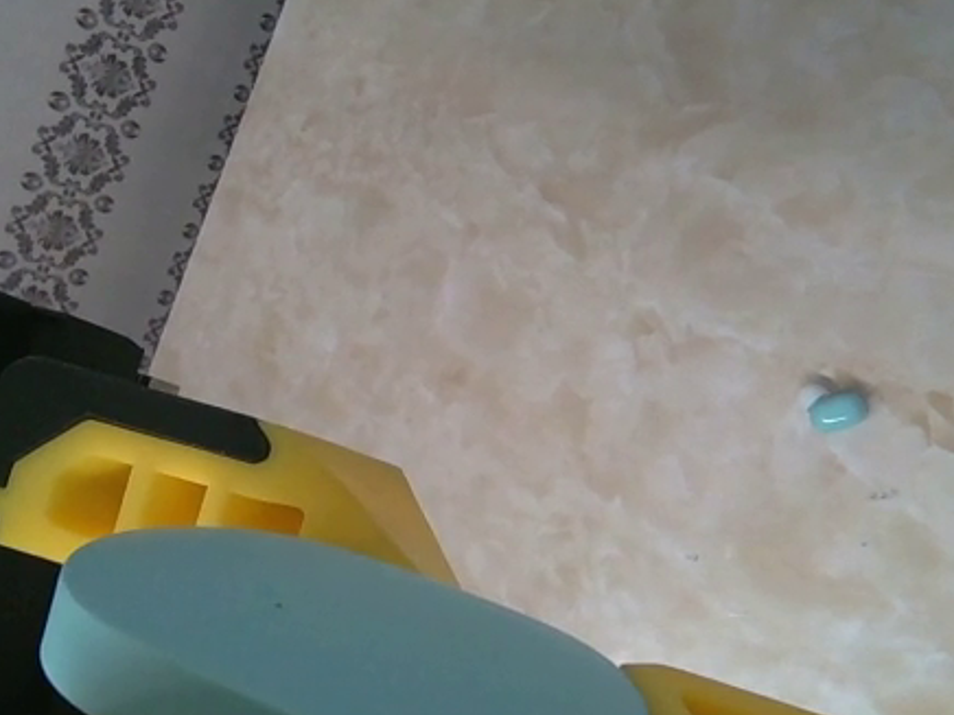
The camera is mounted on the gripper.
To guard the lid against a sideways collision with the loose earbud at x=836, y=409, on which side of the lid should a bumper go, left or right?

Right.

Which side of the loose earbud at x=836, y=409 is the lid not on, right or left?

Right.

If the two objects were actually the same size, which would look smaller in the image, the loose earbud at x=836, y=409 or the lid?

The loose earbud.

